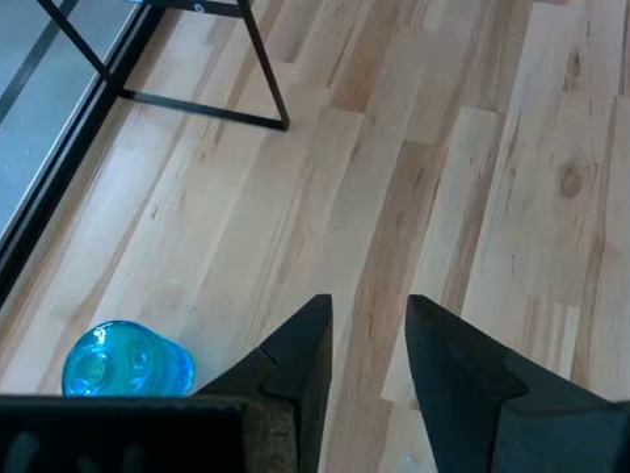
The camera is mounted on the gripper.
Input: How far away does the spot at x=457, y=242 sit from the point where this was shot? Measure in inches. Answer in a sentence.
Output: From the lens, the spot at x=457, y=242 is about 14 inches away.
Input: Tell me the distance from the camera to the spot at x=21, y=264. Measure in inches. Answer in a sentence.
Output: The distance between the lens and the spot at x=21, y=264 is 17 inches.
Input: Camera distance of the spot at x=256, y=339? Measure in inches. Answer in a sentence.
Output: As far as I can tell, the spot at x=256, y=339 is 14 inches from the camera.
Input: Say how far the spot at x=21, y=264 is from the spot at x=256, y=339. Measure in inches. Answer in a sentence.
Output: The estimated distance from the spot at x=256, y=339 to the spot at x=21, y=264 is 10 inches.
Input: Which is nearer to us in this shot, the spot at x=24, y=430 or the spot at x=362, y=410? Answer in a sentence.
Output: Between the spot at x=24, y=430 and the spot at x=362, y=410, the one closer to the camera is the spot at x=24, y=430.
